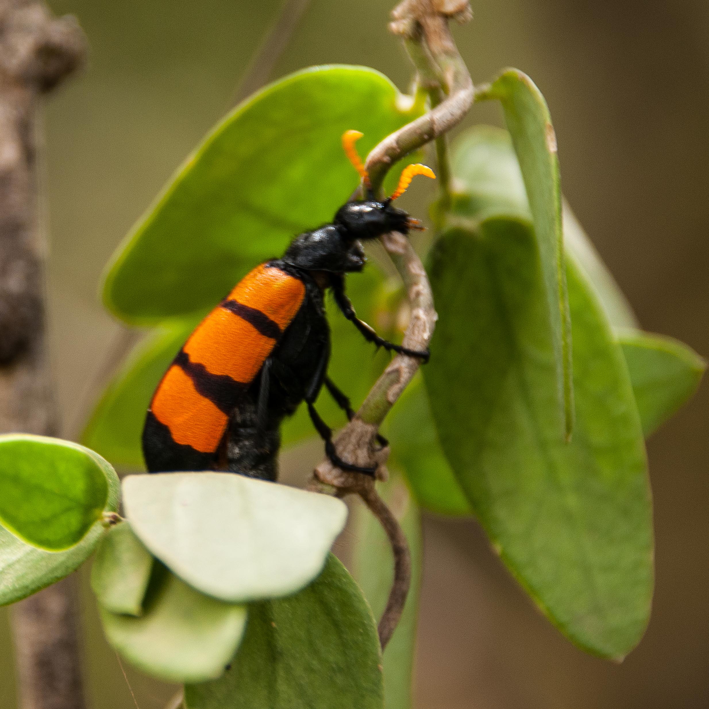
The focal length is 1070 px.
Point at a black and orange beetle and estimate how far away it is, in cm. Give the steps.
Location: (270, 349)
Endpoints: (165, 470), (415, 164)
Size in the image = √((415 − 165)² + (470 − 164)²) = 395 px
Actual size ≈ 2.9 cm
Depth = focal length × actual size ÷ size in the image = 1070 × 2.9 ÷ 395 = 7.9 cm
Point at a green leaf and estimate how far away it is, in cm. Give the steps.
Location: (523, 448)
Endpoints: (470, 228), (619, 653)
Size in the image = √((619 − 470)² + (653 − 228)²) = 450 px
Actual size ≈ 2.9 cm
Depth = focal length × actual size ÷ size in the image = 1070 × 2.9 ÷ 450 = 6.9 cm
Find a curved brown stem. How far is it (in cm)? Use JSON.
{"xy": [399, 564], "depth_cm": 6.6}
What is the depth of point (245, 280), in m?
0.079
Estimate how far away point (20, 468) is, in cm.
5.4
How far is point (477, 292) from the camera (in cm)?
7.0
